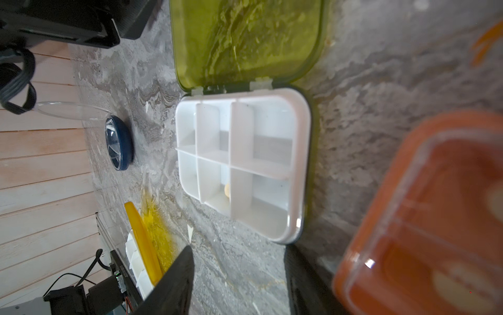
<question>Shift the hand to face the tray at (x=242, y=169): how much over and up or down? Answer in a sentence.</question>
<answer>Shift 0.000 metres left and 0.040 metres up.</answer>
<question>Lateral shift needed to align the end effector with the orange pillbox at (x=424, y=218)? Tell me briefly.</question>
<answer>About 0.055 metres right, I think.</answer>
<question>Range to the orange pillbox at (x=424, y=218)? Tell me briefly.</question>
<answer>Approximately 0.053 metres.</answer>
